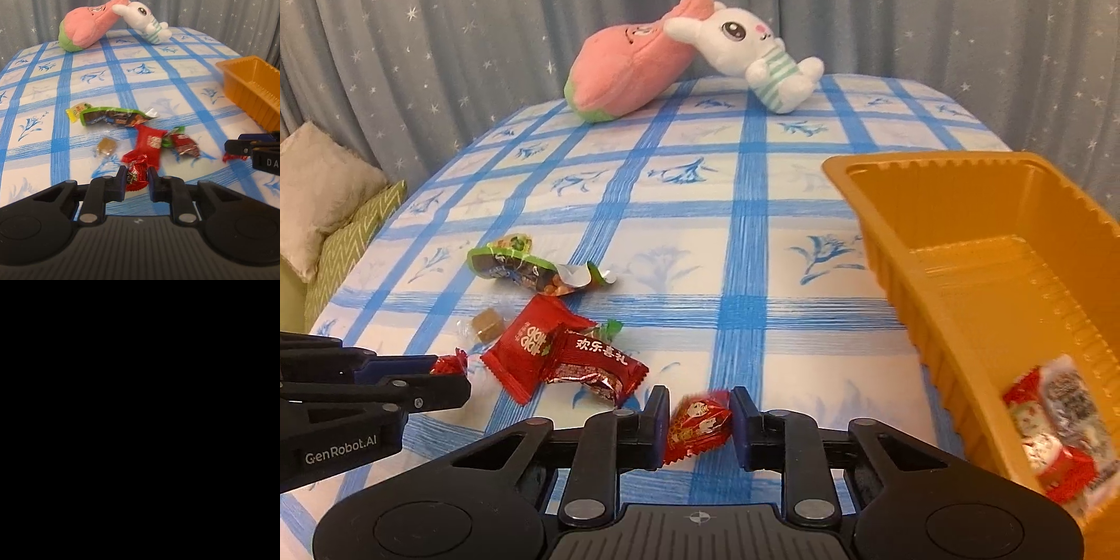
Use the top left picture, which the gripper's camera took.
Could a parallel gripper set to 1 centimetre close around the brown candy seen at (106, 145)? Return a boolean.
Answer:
false
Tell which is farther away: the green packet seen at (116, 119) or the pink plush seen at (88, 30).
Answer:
the pink plush
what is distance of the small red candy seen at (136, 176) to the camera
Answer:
14.4 centimetres
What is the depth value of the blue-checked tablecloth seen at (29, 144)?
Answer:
22.6 centimetres
